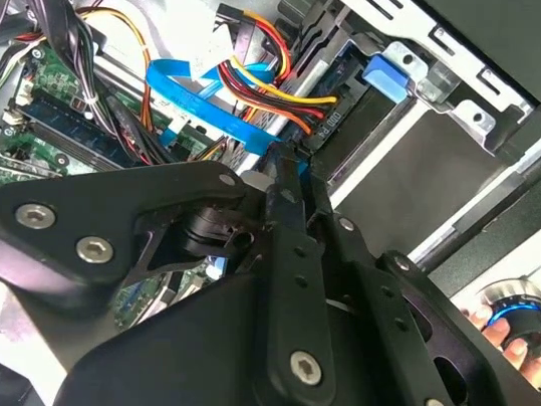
Input: From where the camera is, is pixel 468,156 the more distant one compared to pixel 318,277? Answer in JSON.
Output: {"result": true}
Input: Check which of pixel 45,290 and pixel 67,54 is farther from the camera. Answer in JSON.
Output: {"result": "pixel 67,54"}
Input: Check whether pixel 102,125 lies at a greater depth than pixel 394,340. Answer in JSON.
Output: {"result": true}
Input: Check whether the distance from the camera to pixel 267,164 is below 0.097 m. Answer in JSON.
Output: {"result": false}
